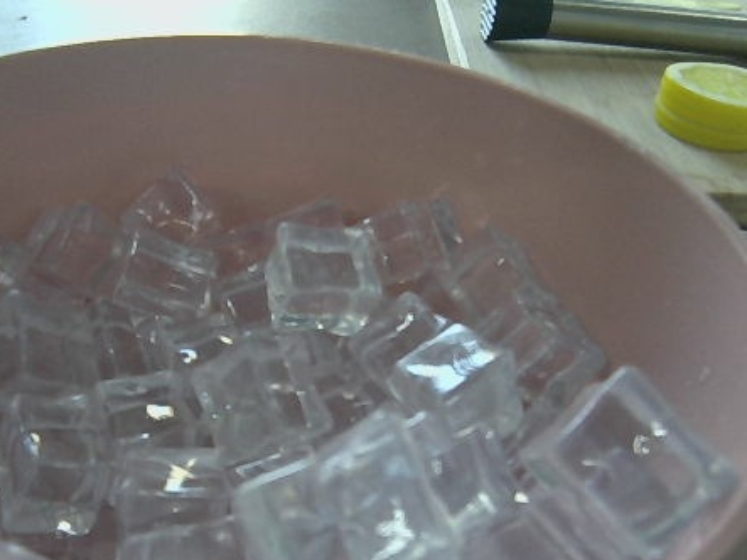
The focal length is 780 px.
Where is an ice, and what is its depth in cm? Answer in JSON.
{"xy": [324, 285], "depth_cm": 20.9}
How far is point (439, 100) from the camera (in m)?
0.22
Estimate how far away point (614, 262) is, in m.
0.20
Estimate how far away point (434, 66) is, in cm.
21.5
